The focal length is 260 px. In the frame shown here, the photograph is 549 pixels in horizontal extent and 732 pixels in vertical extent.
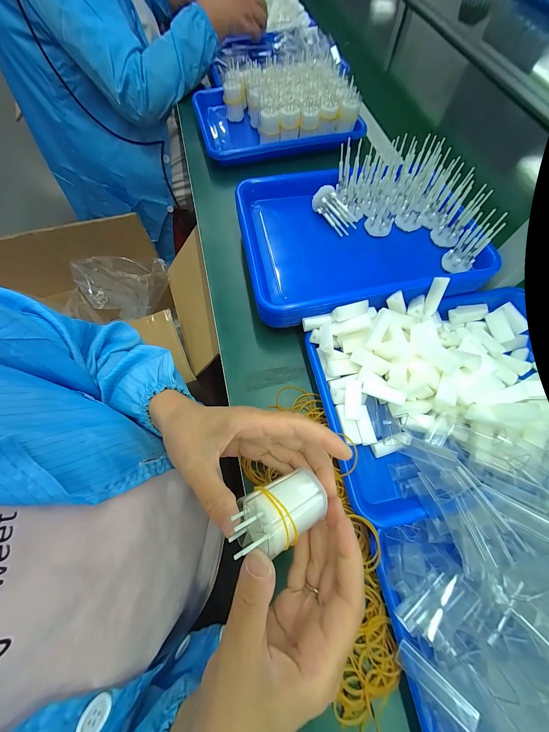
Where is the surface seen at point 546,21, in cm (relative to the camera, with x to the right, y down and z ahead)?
(100.0, -126.6, 93.9)

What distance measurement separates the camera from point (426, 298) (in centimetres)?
33.4

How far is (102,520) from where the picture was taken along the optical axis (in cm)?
18.9

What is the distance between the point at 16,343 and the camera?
0.193m

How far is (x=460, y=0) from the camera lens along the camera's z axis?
1170mm

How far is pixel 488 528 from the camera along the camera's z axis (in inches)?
9.47

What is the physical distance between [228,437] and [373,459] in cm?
19.6

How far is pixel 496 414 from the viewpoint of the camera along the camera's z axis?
0.850 ft

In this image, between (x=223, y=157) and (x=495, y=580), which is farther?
(x=223, y=157)

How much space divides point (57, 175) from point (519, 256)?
4.031 feet

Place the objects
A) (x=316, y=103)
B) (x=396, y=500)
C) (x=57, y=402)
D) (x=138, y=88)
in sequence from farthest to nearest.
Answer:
1. (x=138, y=88)
2. (x=316, y=103)
3. (x=396, y=500)
4. (x=57, y=402)

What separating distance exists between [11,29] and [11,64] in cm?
9.1

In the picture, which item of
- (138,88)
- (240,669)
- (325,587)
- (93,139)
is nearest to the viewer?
(240,669)

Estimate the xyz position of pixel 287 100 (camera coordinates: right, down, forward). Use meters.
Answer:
(0.025, -0.506, 0.488)

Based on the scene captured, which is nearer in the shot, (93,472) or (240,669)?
(240,669)

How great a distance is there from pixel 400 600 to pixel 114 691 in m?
0.227

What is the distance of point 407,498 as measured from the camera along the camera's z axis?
28.3 centimetres

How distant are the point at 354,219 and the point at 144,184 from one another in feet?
2.579

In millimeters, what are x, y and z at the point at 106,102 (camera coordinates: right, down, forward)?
(-426, -669, 648)

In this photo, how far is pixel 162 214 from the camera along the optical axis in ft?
2.975

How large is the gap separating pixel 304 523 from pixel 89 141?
108.5 centimetres

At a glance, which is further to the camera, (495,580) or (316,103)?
(316,103)

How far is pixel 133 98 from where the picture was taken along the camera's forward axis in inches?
23.48
